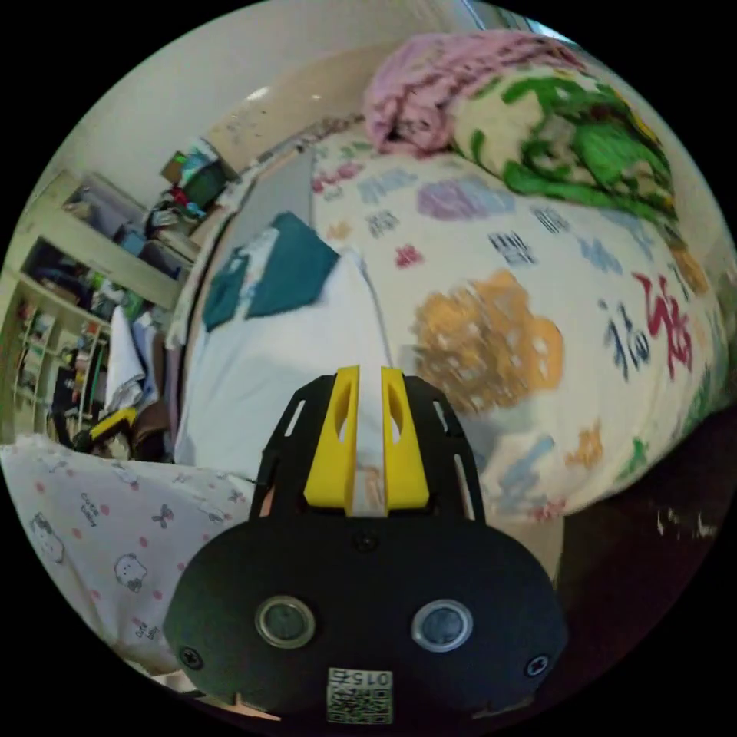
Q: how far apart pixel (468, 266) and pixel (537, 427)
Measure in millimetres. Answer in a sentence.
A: I get 315 mm.
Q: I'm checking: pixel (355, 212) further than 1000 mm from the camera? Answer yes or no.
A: no
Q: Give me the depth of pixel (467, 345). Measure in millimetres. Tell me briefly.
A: Somewhere near 334 mm.
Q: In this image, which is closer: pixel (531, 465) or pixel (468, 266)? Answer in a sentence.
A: Pixel (531, 465) is the nearer one.
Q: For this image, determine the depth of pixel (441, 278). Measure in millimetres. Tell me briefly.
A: About 379 mm from the camera.
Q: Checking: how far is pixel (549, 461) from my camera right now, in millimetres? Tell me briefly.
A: 249 mm from the camera.
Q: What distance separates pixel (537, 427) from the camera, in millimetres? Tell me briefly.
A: Looks like 265 mm.
